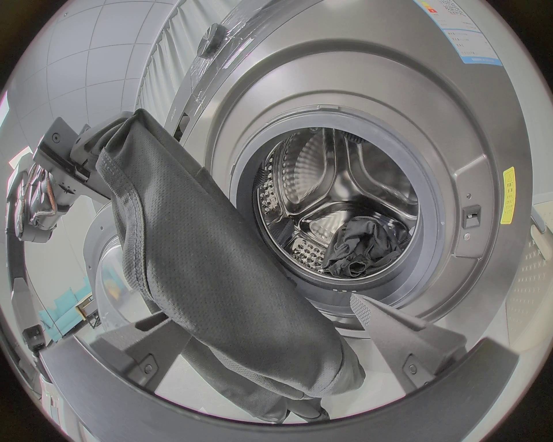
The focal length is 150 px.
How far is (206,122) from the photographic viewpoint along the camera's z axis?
20.9 cm

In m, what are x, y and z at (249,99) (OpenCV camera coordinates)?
(-0.037, -0.160, 0.164)

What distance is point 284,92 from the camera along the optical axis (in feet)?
0.455

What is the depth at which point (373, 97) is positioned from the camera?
0.098m

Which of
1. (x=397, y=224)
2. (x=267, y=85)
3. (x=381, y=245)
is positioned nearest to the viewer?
(x=267, y=85)

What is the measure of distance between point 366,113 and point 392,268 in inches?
9.49

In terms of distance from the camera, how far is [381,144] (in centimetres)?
10.9

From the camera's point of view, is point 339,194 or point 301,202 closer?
point 339,194

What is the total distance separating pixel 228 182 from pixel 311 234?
1.314 feet

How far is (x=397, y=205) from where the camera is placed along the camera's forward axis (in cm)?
35.5

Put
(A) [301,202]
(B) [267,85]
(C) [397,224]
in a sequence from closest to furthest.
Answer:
(B) [267,85] → (C) [397,224] → (A) [301,202]

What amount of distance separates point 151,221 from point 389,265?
0.328 m

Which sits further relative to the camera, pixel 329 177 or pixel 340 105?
pixel 329 177

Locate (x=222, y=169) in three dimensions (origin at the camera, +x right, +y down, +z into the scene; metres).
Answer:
(-0.101, -0.095, 0.257)

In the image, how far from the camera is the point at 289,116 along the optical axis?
0.475 feet

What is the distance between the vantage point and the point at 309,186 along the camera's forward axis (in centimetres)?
49.1

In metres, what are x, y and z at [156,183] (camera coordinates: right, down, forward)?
(-0.076, -0.023, 0.078)

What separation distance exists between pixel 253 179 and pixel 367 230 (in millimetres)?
259

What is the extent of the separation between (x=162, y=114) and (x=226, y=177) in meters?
1.803

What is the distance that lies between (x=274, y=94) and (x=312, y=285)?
35.4cm

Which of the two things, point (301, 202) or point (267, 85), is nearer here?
point (267, 85)

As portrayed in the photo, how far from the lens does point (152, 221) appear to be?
0.072m

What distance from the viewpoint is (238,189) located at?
9.71 inches
